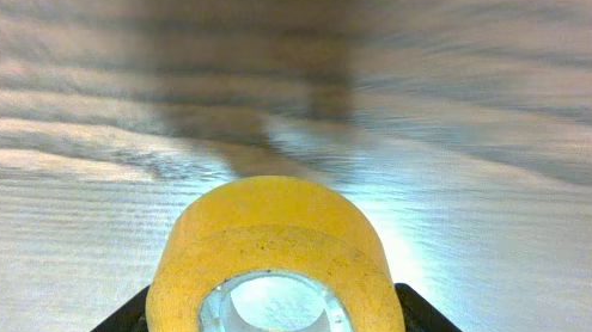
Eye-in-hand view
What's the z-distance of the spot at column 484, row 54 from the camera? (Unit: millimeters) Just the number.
113
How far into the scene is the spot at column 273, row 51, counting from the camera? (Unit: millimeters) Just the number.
112
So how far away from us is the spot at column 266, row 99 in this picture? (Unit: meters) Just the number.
0.118
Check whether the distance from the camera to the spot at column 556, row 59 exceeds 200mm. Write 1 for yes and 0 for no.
0
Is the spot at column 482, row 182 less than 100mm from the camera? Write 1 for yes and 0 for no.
0
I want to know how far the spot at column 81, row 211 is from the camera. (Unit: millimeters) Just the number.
134
